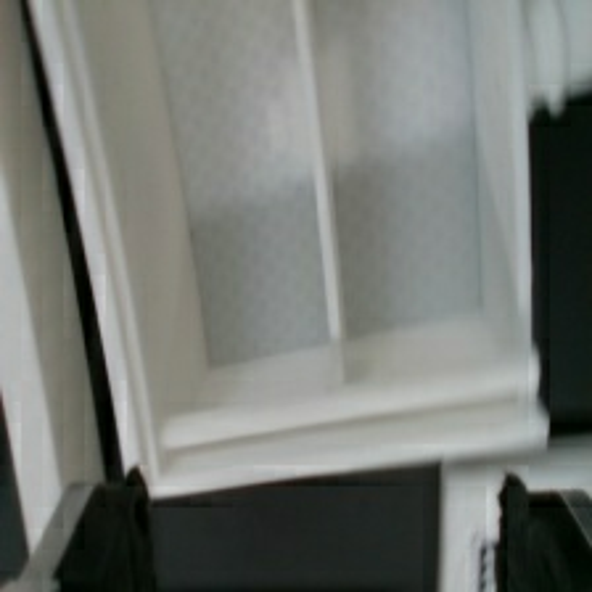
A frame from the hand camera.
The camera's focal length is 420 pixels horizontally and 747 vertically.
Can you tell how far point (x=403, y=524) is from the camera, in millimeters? The depth is 202 mm.
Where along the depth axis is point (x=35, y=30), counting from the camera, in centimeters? Approximately 17.9 cm.
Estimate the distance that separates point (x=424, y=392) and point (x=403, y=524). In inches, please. I'd say 3.2 in.
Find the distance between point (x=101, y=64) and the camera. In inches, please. 5.3 in, roughly.
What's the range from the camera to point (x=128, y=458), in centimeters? Its depth is about 14.4 cm.
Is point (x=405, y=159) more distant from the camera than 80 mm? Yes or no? Yes
